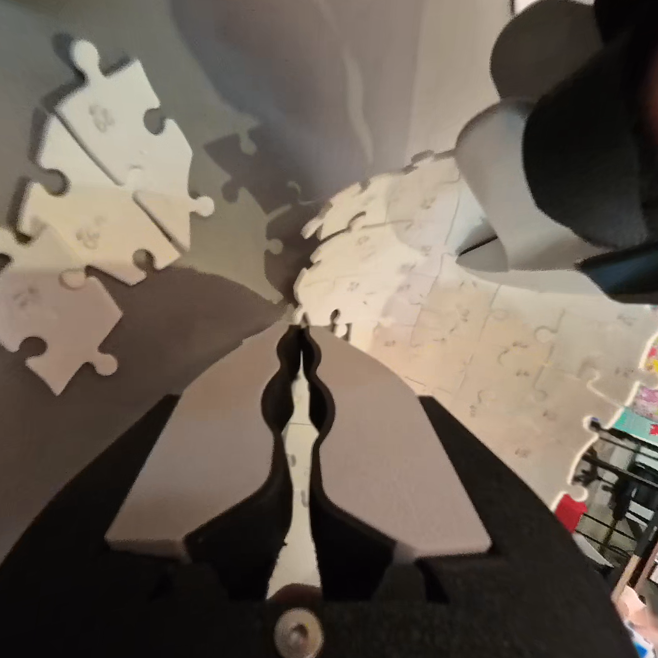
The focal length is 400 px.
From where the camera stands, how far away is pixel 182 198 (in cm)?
11.0

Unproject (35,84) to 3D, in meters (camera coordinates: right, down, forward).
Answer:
(-0.063, -0.051, 0.085)

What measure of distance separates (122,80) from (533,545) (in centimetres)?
12.6

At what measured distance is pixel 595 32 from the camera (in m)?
0.106

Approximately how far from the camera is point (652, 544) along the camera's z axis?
3313 millimetres

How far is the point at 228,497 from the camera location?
6.7 cm

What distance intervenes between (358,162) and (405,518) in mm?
130

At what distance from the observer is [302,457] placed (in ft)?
0.575

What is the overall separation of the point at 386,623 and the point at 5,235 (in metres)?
0.102

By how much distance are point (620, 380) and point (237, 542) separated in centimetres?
13.8

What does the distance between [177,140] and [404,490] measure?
0.335 ft

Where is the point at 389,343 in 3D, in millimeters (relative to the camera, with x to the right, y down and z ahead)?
(26, 8, 181)

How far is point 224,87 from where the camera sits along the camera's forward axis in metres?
0.114

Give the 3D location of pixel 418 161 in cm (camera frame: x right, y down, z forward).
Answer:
(2.3, -4.3, 11.0)

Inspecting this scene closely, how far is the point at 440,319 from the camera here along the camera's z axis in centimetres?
17.4

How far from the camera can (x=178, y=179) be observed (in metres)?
0.109

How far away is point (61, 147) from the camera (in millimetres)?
88

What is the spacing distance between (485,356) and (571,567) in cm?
11.4
